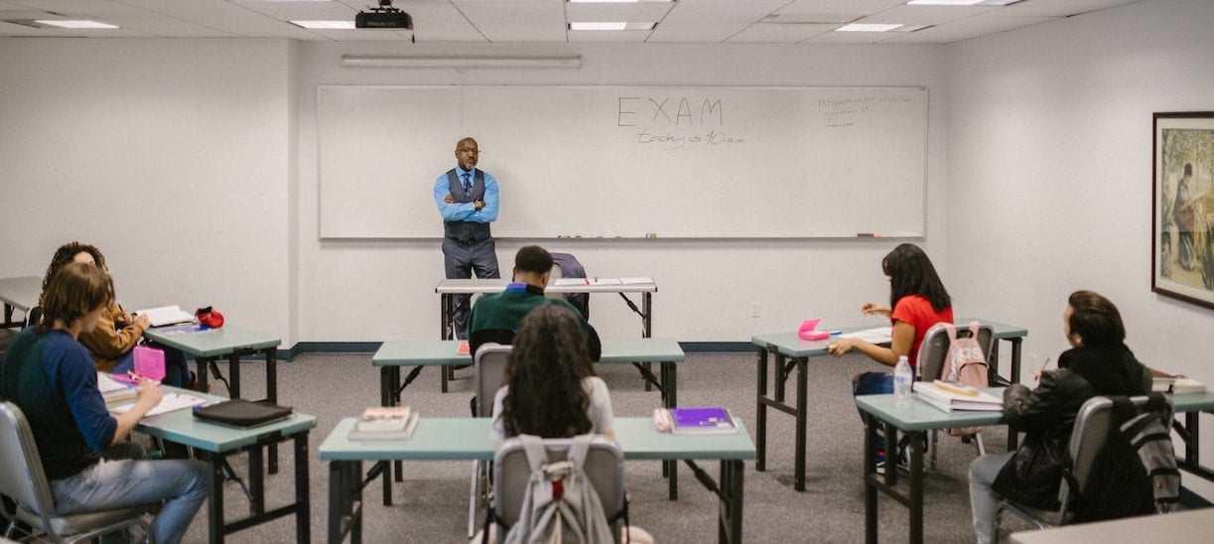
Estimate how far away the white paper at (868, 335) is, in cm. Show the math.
Endpoints: (838, 338), (891, 331)
True size ~ 26.1 cm
Size in pixels = sqrt((891 - 838)**2 + (338 - 331)**2) = 53 px
Focal length ~ 990 px
Distance = focal length * true size / size in pixels = 990 * 26.1 / 53 = 487.5 cm
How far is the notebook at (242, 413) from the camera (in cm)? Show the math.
Endpoints: (194, 408), (283, 420)
True size ~ 30.6 cm
Size in pixels = sqrt((283 - 194)**2 + (420 - 408)**2) = 90 px
Distance = focal length * true size / size in pixels = 990 * 30.6 / 90 = 336.6 cm
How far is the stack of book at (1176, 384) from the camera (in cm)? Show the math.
Endpoints: (1152, 386), (1206, 386)
True size ~ 21.5 cm
Size in pixels = 1206 - 1152 = 54 px
Distance = focal length * true size / size in pixels = 990 * 21.5 / 54 = 394.2 cm
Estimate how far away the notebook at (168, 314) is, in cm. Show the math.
Endpoints: (134, 313), (195, 319)
True size ~ 32.0 cm
Size in pixels = sqrt((195 - 134)**2 + (319 - 313)**2) = 61 px
Distance = focal length * true size / size in pixels = 990 * 32.0 / 61 = 519.3 cm
